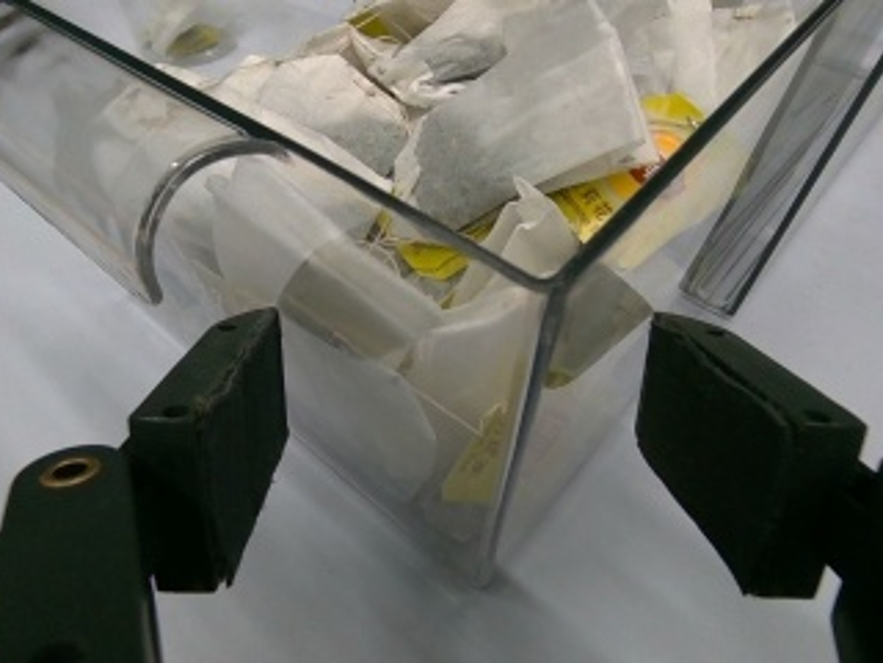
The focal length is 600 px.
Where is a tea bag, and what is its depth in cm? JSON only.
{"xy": [544, 117], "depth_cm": 12.1}
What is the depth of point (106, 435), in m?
0.155
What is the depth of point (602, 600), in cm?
12.8
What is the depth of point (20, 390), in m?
0.165
